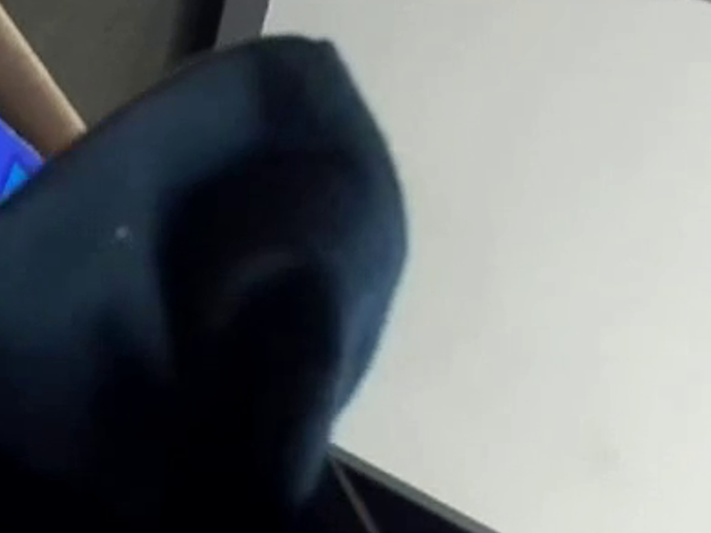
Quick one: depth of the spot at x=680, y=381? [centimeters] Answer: About 230.0 cm.
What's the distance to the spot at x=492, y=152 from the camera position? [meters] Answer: It's about 2.345 m away.
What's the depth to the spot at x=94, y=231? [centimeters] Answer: That's 14.3 cm.
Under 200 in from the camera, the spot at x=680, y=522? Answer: Yes.
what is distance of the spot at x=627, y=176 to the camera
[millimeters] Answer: Estimated at 2245 mm.
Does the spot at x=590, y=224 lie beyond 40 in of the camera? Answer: Yes.
